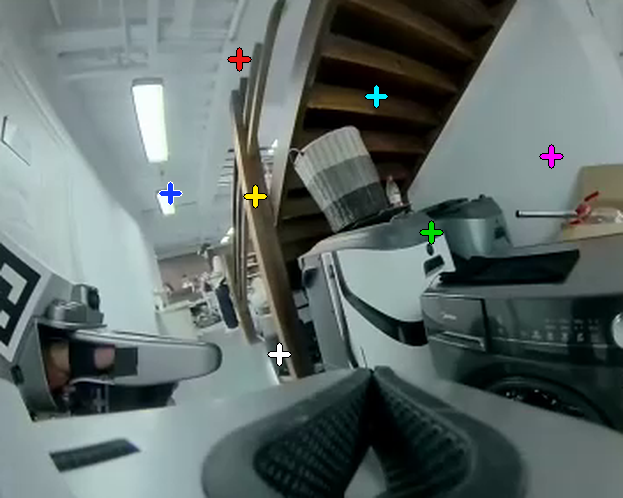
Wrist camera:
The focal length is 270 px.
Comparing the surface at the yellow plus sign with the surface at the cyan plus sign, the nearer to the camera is the surface at the cyan plus sign.
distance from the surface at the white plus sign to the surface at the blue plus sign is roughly 281 centimetres
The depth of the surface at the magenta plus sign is 122 centimetres.
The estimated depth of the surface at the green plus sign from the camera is 107 centimetres.
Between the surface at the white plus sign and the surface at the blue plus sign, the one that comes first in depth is the surface at the white plus sign.
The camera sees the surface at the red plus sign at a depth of 163 centimetres.
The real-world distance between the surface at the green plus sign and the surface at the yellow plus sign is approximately 131 centimetres.
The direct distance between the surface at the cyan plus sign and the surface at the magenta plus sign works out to 124 centimetres.
